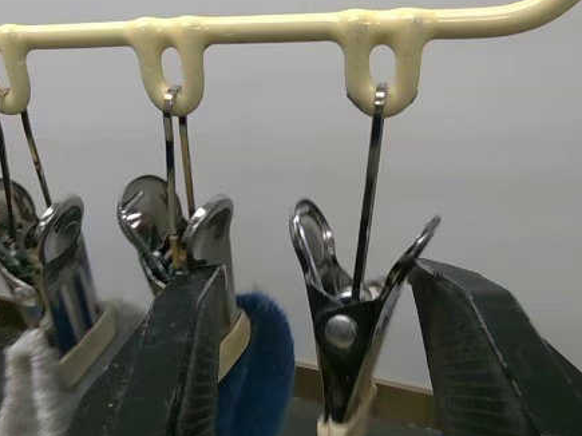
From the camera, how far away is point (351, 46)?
13.3 cm

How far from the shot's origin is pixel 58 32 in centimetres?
14.9

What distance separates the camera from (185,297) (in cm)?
8.4

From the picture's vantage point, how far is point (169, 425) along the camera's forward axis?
0.061 metres

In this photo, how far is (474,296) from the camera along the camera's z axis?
0.080 metres

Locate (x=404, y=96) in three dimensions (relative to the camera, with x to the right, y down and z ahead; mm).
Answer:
(30, -32, 138)

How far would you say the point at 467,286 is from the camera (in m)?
0.083

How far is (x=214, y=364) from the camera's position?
0.267ft

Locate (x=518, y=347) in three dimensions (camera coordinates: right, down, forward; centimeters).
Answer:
(3.1, 1.7, 7.1)

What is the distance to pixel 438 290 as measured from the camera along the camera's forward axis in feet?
0.298

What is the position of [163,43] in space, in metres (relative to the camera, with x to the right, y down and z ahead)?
(-0.035, -0.048, 0.145)

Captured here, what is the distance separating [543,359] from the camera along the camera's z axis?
6.9cm
